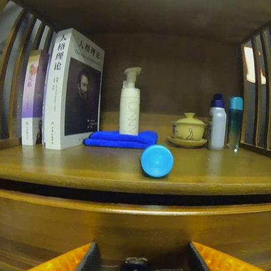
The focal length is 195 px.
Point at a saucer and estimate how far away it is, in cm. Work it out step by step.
Location: (188, 143)
Edges: (169, 141), (206, 143)
Size in the image = √((206 - 169)² + (143 - 141)²) = 37 px
True size ≈ 8.0 cm
Depth = focal length · true size / size in the image = 195 · 8.0 / 37 = 42.2 cm
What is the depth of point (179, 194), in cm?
18.2
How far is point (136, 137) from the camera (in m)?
0.37
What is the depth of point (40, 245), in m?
0.14
